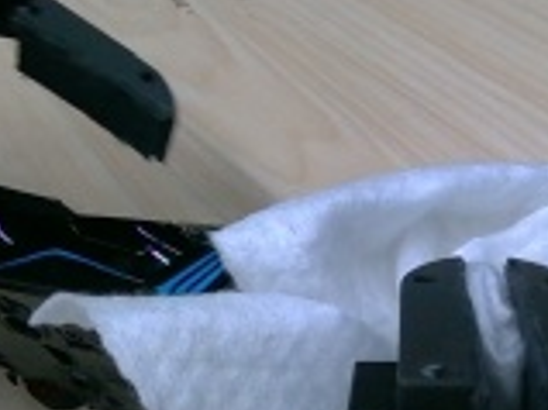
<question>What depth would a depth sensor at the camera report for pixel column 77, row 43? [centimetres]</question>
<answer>Close to 18.0 cm.</answer>
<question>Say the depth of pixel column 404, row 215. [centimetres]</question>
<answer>Depth: 12.4 cm.</answer>
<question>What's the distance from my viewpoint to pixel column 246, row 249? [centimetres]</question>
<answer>The camera is 12.2 cm from pixel column 246, row 249.</answer>
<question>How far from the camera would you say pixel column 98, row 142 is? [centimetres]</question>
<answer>31.0 cm.</answer>
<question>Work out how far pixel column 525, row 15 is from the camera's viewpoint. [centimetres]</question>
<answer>I'd say 29.5 cm.</answer>
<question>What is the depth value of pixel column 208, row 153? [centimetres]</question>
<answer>28.6 cm from the camera.</answer>
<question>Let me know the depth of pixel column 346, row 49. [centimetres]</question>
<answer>Approximately 31.2 cm.</answer>
